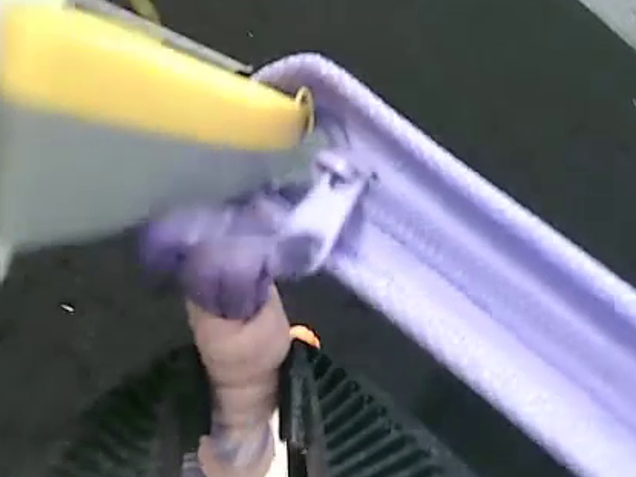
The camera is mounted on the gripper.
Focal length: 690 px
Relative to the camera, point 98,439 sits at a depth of 3.8 inches.
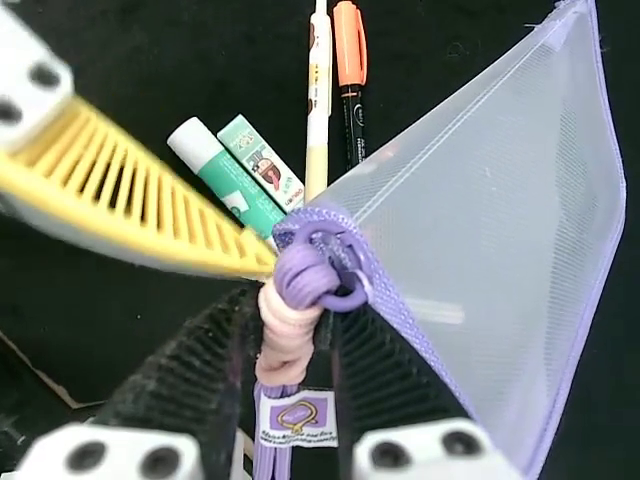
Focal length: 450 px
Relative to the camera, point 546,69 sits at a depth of 9.7 inches.
